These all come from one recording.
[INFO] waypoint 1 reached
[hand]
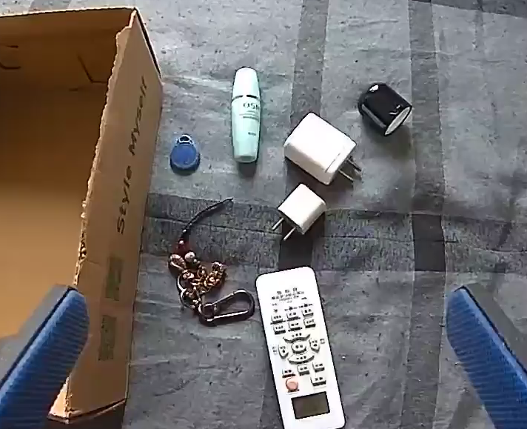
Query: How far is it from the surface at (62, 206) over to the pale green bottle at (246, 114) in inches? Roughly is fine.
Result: 7 inches.
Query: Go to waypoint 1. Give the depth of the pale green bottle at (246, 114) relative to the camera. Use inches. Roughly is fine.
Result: 15 inches.
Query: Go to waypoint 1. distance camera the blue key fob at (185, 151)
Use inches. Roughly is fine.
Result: 16 inches.
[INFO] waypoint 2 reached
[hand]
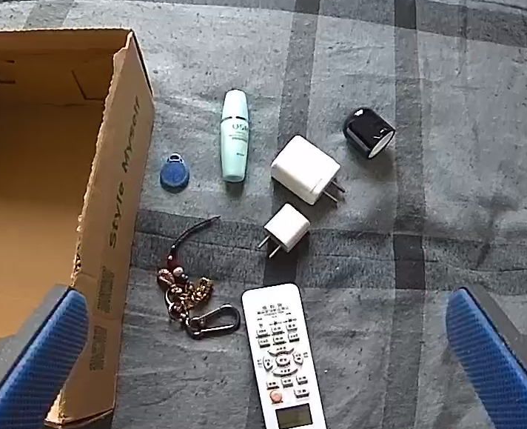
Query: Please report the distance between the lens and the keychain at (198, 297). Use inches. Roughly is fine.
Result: 15 inches.
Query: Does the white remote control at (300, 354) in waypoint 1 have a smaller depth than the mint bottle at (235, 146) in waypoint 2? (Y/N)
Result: Y.
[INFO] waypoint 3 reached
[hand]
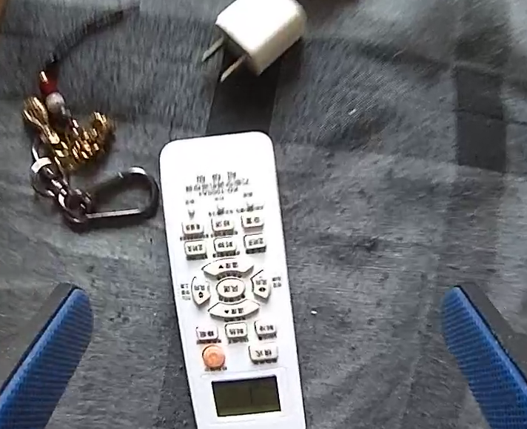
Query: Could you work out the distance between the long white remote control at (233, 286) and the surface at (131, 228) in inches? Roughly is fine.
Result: 2 inches.
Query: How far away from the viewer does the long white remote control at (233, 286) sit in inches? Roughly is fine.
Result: 7 inches.
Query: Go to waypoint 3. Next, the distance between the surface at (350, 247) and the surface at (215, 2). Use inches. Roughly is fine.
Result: 5 inches.
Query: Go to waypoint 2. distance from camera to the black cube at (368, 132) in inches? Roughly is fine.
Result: 16 inches.
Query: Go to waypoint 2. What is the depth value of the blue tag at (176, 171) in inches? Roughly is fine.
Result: 16 inches.
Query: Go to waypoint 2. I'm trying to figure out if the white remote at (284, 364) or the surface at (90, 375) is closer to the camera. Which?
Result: The surface at (90, 375).
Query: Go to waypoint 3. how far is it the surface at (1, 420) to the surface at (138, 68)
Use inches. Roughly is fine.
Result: 6 inches.
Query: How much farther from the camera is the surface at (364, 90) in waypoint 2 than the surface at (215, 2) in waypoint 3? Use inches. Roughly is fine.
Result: 10 inches.
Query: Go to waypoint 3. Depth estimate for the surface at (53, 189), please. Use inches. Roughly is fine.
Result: 8 inches.
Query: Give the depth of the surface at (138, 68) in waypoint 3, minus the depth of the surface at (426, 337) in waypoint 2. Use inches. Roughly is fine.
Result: -7 inches.
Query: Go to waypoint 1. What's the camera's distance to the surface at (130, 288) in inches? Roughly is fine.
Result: 14 inches.
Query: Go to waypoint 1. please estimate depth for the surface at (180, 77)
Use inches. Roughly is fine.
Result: 16 inches.
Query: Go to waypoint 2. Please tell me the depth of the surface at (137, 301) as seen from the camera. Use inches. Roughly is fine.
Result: 15 inches.
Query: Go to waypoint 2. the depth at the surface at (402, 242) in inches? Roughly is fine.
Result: 15 inches.
